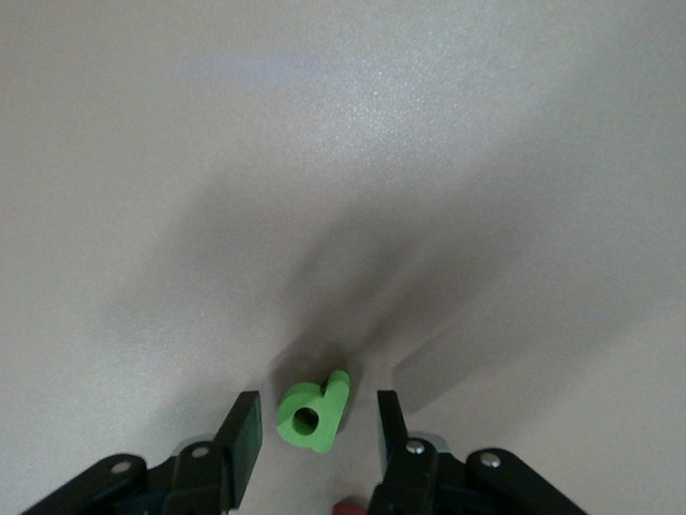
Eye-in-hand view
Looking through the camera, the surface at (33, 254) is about 161 millimetres away.
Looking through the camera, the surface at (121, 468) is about 105 millimetres away.
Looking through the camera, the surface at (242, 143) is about 149 millimetres away.
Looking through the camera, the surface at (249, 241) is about 155 millimetres away.
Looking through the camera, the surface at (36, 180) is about 155 millimetres away.
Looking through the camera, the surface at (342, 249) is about 154 millimetres away.
